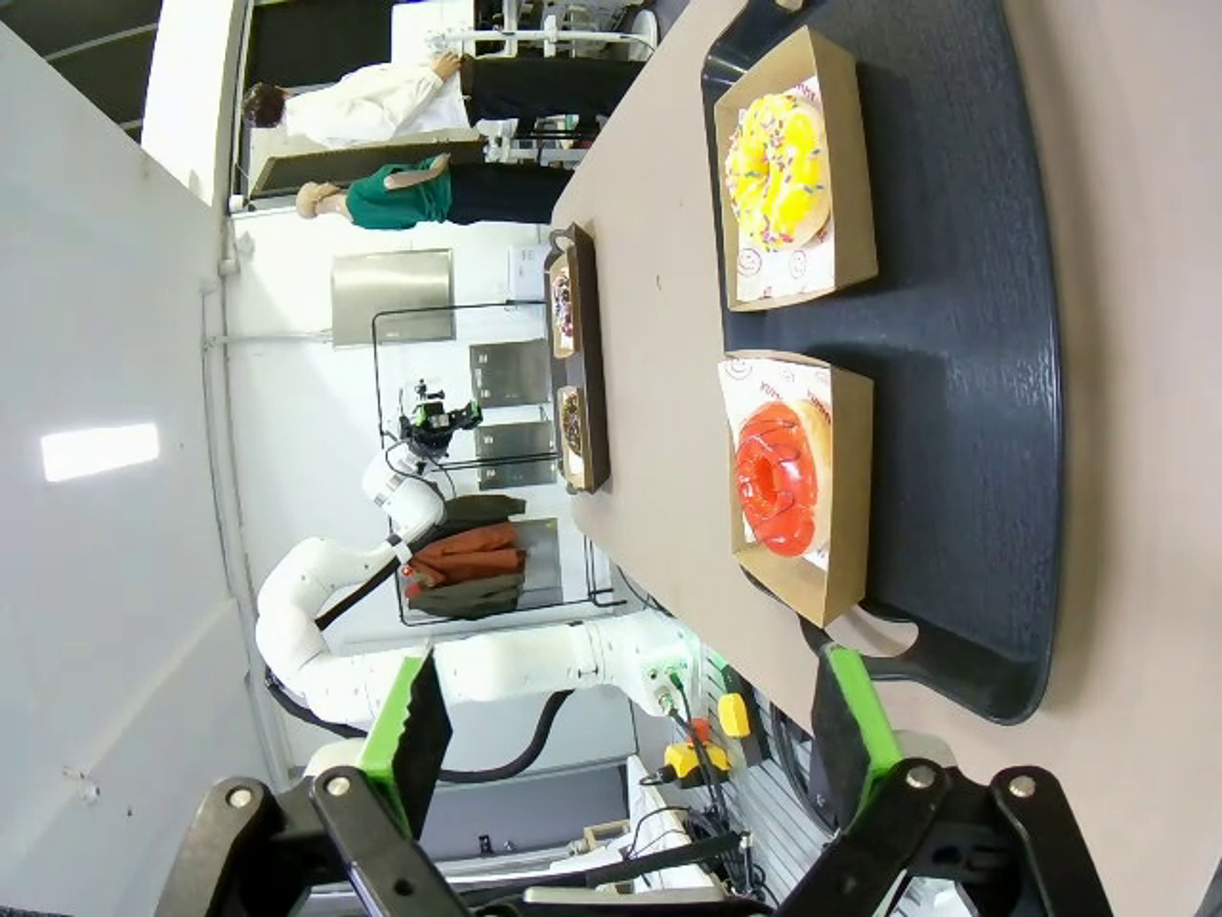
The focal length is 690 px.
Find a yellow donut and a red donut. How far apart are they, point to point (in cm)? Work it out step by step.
Yellow donut: at (778, 186), depth: about 35.5 cm
Red donut: at (783, 463), depth: about 38.5 cm
Gap in the image plane: about 15.3 cm
Depth gap = 38.5 - 35.5 = 3.0 cm
Straight-line distance = sqrt(gap in the image plane^2 + depth gap^2) = sqrt(15.3^2 + 3.0^2) = 15.6 cm
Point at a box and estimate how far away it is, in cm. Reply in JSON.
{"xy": [804, 56], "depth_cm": 31.0}
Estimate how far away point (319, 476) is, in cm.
392.4
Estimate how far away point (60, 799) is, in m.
1.54
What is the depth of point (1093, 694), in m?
0.22
